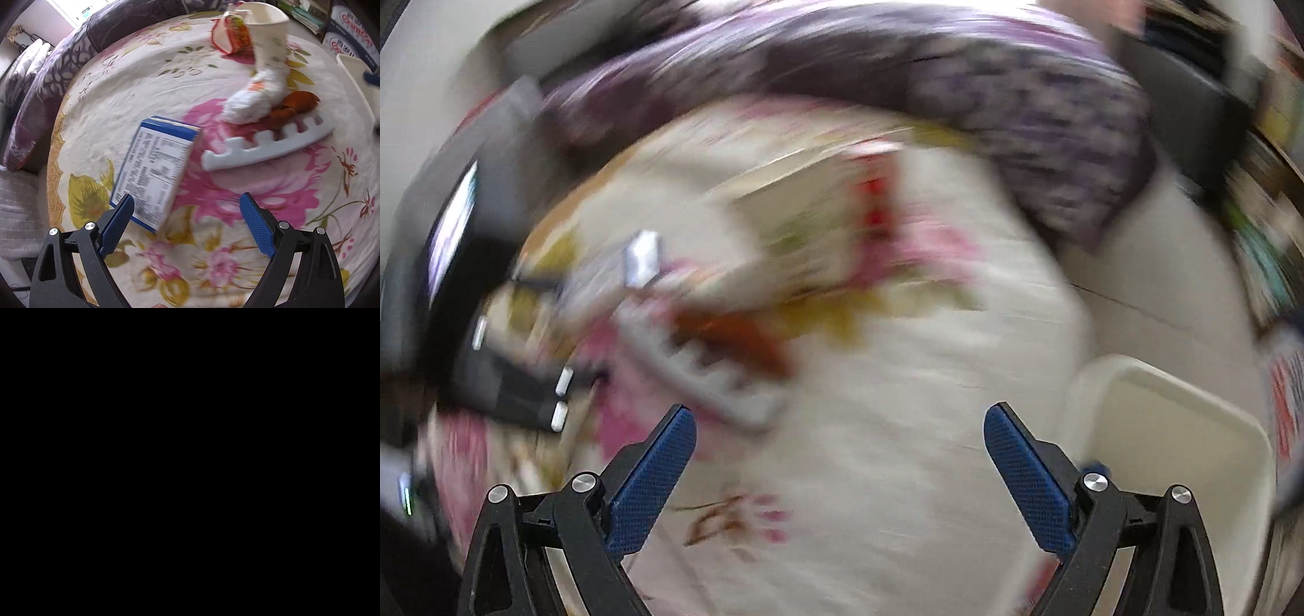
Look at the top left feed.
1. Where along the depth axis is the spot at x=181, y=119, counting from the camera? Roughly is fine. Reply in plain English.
From where the picture was taken, the spot at x=181, y=119 is about 6 in away.
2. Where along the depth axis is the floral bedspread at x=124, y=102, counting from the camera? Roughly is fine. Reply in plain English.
From where the picture was taken, the floral bedspread at x=124, y=102 is about 7 in away.
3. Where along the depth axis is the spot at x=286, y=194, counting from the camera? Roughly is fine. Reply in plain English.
From where the picture was taken, the spot at x=286, y=194 is about 4 in away.
